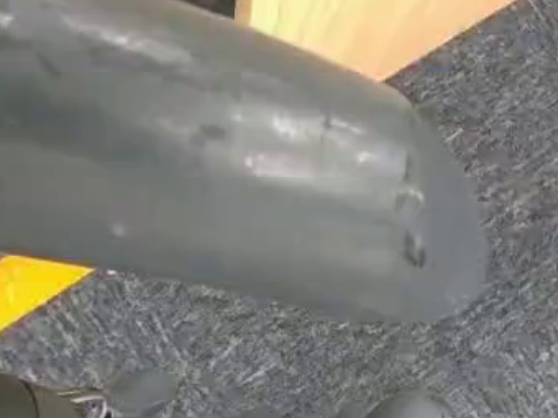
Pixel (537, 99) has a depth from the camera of 74.2 cm.
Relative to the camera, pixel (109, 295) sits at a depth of 66.3 cm.
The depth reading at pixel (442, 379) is 69.0 cm.
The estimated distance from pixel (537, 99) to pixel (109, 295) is 47.4 cm.
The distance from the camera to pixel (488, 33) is 74.8 cm.
